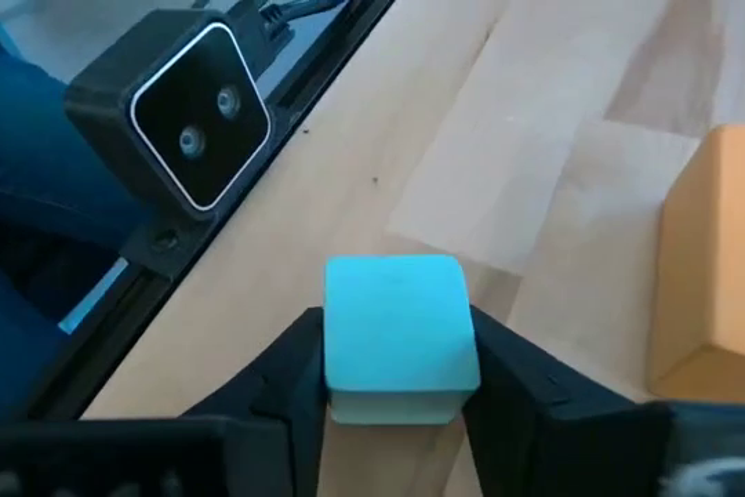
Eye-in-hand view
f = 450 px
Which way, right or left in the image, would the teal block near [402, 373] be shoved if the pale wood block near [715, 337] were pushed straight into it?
left
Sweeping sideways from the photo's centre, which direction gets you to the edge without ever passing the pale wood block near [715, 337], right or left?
left
